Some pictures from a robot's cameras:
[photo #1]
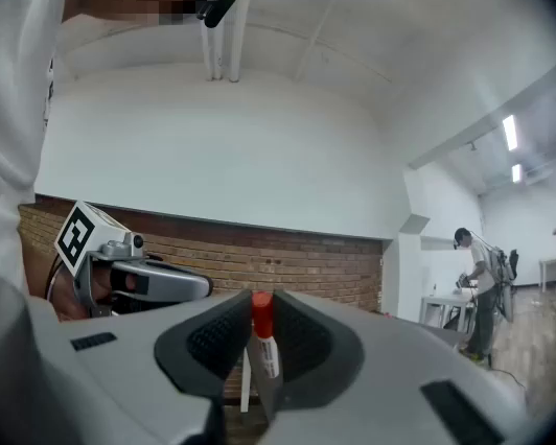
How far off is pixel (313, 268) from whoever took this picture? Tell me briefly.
Pixel (313, 268) sits about 1191 millimetres away.
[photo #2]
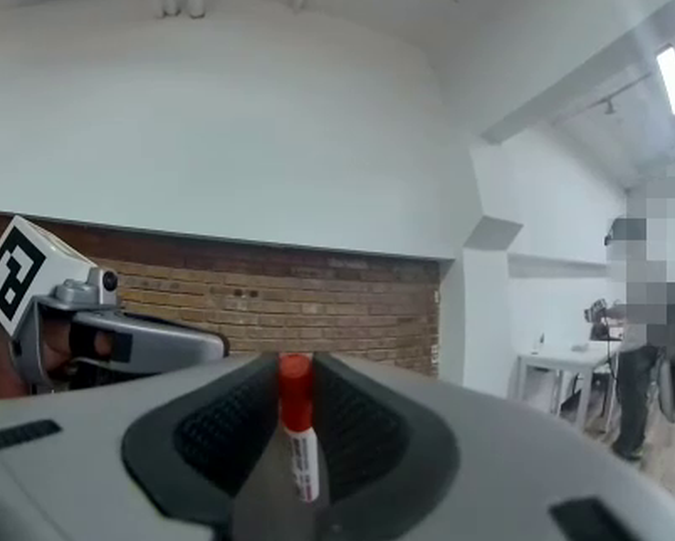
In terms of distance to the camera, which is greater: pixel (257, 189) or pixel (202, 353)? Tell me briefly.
Probably pixel (257, 189).
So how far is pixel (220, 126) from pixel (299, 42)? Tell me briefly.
Estimated: 826 millimetres.
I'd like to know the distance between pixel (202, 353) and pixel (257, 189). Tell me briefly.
The distance is about 997 millimetres.
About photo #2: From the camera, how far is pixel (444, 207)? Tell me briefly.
The camera is 1422 millimetres from pixel (444, 207).
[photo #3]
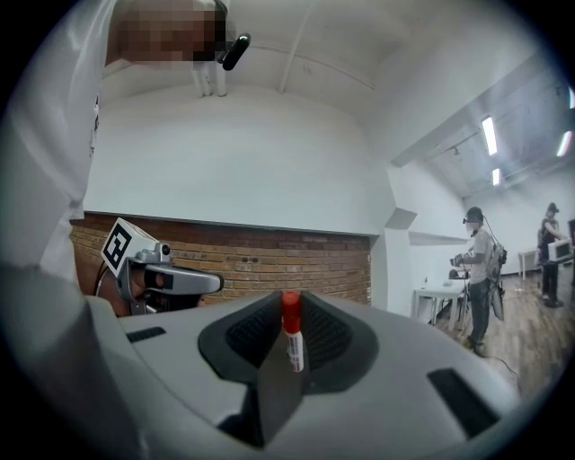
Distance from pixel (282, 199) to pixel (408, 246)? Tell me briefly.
Straight line: 1336 millimetres.
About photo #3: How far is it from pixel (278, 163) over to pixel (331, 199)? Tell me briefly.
It's about 506 millimetres.
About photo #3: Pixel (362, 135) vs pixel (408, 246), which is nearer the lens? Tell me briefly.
Pixel (408, 246) sits closer.
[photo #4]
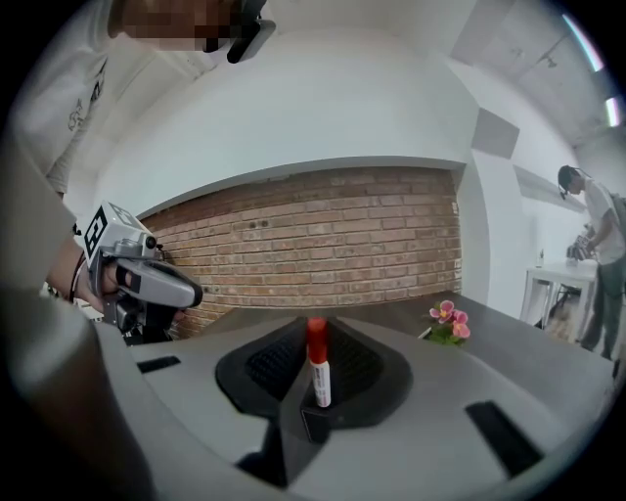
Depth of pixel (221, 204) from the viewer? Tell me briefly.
Close to 773 millimetres.
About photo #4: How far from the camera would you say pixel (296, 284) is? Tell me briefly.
728 millimetres or so.
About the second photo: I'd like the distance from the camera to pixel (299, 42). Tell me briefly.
Pixel (299, 42) sits about 1172 millimetres away.
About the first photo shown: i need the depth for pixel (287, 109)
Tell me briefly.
Its depth is about 1274 millimetres.
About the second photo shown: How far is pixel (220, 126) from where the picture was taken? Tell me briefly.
Around 976 millimetres.
